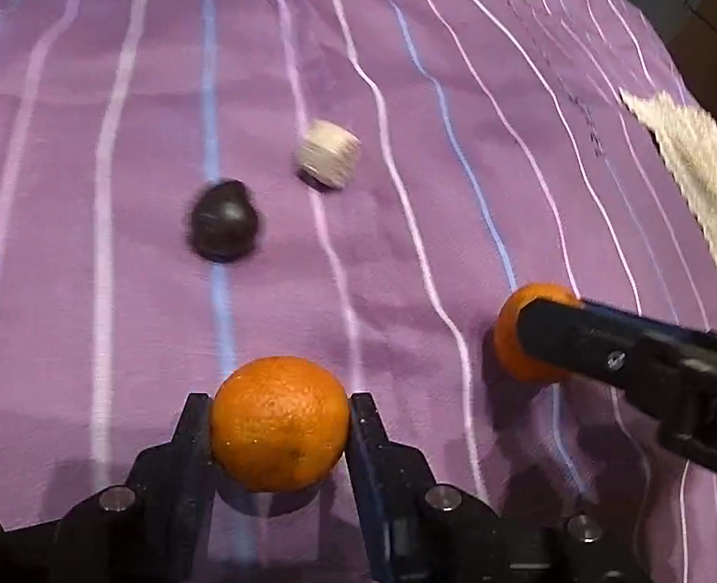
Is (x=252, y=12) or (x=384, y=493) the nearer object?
(x=384, y=493)

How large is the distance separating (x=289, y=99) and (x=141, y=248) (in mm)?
105

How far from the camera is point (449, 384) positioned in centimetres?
17.1

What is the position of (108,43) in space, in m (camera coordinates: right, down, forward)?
(-0.122, -0.127, 0.193)

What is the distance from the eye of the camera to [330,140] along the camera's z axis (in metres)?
0.185

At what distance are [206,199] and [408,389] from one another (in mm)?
98

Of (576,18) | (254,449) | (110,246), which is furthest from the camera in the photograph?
(576,18)

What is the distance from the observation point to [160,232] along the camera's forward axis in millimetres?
165

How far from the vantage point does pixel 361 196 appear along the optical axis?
202 mm

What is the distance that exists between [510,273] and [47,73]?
0.238 metres

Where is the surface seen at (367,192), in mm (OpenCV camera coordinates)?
(4, -43, 204)

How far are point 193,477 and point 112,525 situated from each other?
2.3 centimetres

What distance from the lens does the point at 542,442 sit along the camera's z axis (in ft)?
0.574

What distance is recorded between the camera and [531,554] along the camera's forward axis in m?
0.071

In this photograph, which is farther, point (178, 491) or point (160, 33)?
point (160, 33)

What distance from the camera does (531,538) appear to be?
7.4 centimetres

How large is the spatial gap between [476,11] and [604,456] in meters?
0.317

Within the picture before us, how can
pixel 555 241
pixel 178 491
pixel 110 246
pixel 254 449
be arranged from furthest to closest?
1. pixel 555 241
2. pixel 110 246
3. pixel 254 449
4. pixel 178 491

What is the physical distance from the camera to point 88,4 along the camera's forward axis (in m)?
0.211

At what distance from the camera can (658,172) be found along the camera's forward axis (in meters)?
0.310

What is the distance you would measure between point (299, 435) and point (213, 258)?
0.286 feet

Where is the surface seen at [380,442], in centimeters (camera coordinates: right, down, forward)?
(0.5, 3.2, 10.0)

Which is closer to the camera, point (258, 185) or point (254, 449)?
point (254, 449)
